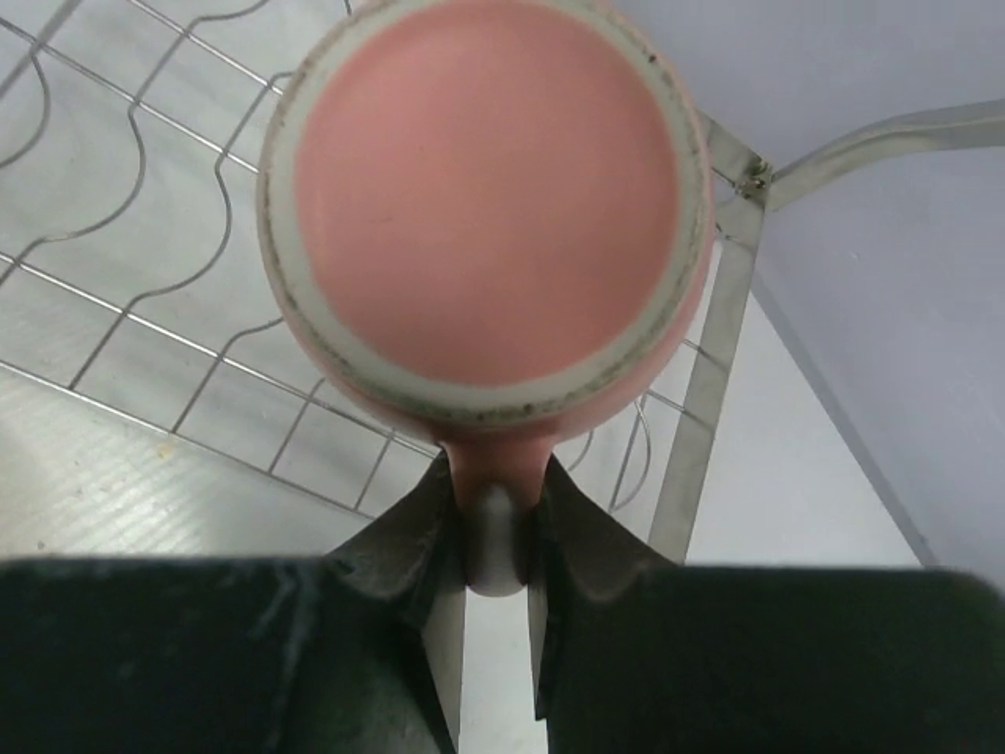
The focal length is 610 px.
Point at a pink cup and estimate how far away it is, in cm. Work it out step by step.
Pixel: (487, 179)
Endpoints: (320, 44), (655, 375)
Size in the image = sqrt((655 - 320)**2 + (375 - 44)**2) = 471 px
Real size ~ 6.2 cm
Depth = focal length * real size / size in the image = 610 * 6.2 / 471 = 8.0 cm
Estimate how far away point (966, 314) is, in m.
0.383
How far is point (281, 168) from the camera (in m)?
0.078
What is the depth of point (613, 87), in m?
0.077
